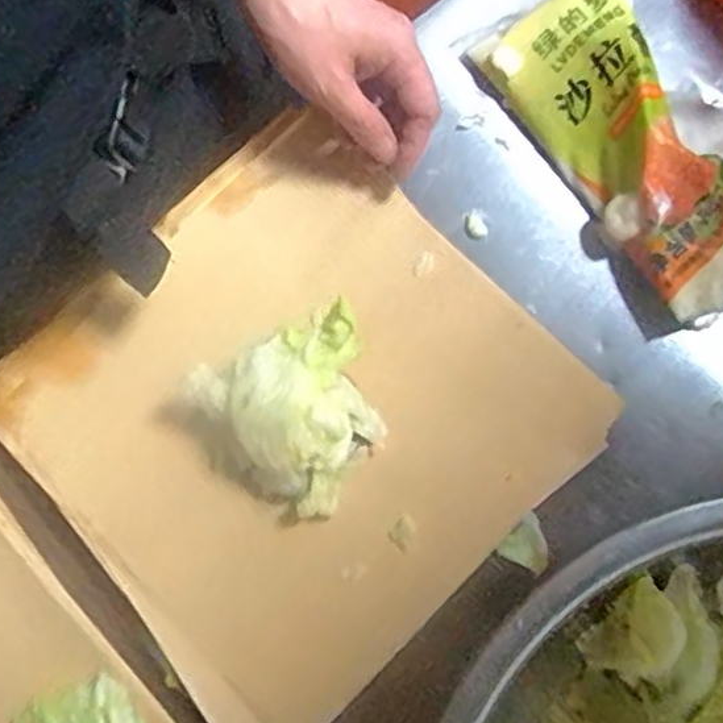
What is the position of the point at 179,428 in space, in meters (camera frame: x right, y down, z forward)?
(-0.120, 0.044, 0.539)

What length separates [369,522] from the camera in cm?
51.7

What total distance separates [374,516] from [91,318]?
231mm

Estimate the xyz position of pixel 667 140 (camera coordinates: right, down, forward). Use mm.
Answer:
(193, -140, 488)

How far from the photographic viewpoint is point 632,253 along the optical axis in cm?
50.7

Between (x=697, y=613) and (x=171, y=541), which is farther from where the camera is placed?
(x=171, y=541)

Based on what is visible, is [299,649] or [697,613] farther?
[299,649]

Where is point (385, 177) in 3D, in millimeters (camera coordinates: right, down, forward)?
(16, -126, 539)

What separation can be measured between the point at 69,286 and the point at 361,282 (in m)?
0.186

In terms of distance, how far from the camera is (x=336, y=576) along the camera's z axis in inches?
20.28

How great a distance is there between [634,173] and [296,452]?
0.919ft

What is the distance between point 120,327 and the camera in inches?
21.45

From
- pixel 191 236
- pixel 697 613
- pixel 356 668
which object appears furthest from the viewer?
pixel 191 236

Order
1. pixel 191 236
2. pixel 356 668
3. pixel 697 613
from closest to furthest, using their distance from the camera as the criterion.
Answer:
pixel 697 613
pixel 356 668
pixel 191 236

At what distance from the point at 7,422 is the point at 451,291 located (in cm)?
30.8

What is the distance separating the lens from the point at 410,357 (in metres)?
0.531

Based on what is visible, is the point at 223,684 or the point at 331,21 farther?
the point at 223,684

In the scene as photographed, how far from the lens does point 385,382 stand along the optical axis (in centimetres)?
53.1

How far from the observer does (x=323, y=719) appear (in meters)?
0.493

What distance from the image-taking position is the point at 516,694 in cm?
49.7

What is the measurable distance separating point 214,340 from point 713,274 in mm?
330

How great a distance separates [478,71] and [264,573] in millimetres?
378

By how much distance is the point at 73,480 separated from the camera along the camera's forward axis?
1.753 ft
